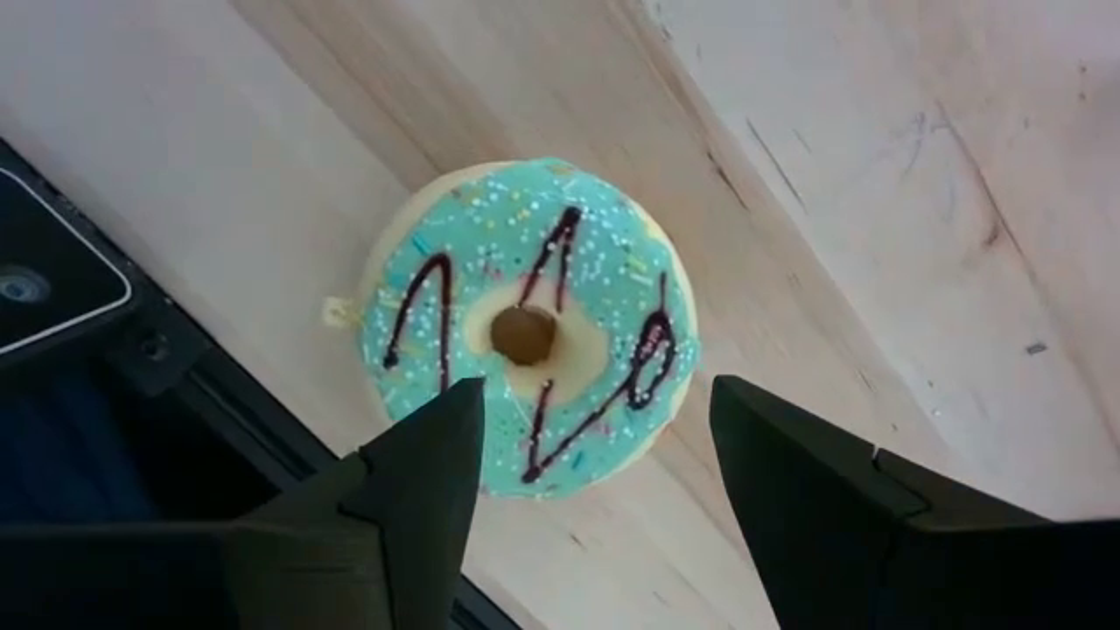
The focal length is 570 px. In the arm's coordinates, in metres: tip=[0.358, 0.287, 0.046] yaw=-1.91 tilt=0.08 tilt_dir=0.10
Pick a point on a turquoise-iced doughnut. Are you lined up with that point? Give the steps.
Turquoise-iced doughnut: at (531, 322)
Where the gripper would land: (607, 368)
Error right in the image ≈ -0.017 m
Error up in the image ≈ 0.009 m
Image right, in the arm's axes = (cos(yaw), sin(yaw)) = (cos(-1.91), sin(-1.91)) = (-0.333, -0.943)
Image up, in the arm's axes = (-sin(yaw), cos(yaw)) = (0.943, -0.333)
Move = error right * image right + error up * image up = -0.017 * (-0.333, -0.943) + 0.009 * (0.943, -0.333) = (0.014, 0.013) m
Target = tip + move = (0.358, 0.287) + (0.014, 0.013) = (0.372, 0.300) m
Length of the move = sqrt(0.014^2 + 0.013^2) = 0.019 m
Lined up (within 0.02 m)? 0.019 < 0.02, so yes
